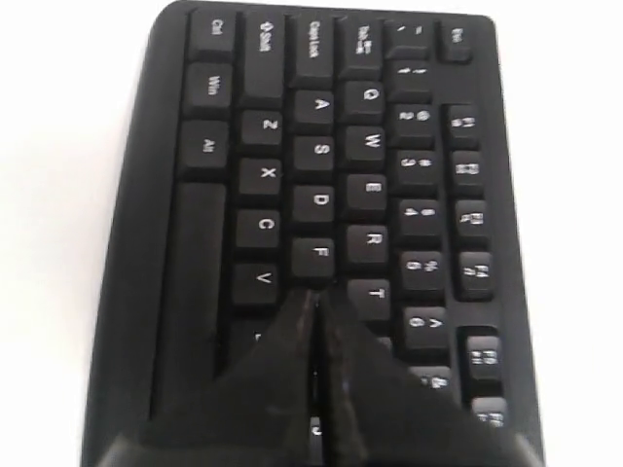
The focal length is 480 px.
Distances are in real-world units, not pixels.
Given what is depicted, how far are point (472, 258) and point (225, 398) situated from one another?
119 millimetres

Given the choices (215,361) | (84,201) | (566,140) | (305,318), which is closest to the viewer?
(305,318)

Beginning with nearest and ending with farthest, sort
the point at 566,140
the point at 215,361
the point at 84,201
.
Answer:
the point at 215,361 → the point at 84,201 → the point at 566,140

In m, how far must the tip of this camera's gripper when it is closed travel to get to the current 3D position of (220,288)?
0.05

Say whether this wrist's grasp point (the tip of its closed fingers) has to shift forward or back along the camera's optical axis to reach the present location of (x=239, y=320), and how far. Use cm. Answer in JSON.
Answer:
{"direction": "forward", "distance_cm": 3.3}

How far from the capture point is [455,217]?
169mm

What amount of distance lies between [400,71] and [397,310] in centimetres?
9.0

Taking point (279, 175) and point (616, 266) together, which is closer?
point (279, 175)

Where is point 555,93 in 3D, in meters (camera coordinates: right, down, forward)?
(0.104, -0.051, 0.206)

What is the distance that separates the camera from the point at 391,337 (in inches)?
6.19

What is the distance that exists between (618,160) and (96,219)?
20.7 cm

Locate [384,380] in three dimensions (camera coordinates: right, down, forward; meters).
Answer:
(0.011, 0.026, 0.074)

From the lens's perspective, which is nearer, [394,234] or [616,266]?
[394,234]

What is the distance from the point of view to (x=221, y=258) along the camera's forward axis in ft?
0.52

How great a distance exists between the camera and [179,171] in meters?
0.17

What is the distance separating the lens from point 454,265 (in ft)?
0.54

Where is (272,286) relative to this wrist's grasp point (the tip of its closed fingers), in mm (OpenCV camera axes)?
(-14, -10, 36)

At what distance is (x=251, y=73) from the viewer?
0.18 m

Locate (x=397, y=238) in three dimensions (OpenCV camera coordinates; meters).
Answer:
(0.030, 0.009, 0.166)

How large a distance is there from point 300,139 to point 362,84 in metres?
0.03

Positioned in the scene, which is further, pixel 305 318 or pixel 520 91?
pixel 520 91

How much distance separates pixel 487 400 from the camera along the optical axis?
15.3 centimetres

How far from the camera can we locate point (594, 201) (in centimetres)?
19.5

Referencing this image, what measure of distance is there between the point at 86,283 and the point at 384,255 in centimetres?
10.1

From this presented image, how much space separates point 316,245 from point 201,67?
0.08 m

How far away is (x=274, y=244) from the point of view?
160 mm

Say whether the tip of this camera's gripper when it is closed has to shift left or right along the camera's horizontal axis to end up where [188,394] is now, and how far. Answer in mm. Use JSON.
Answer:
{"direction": "left", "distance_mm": 38}
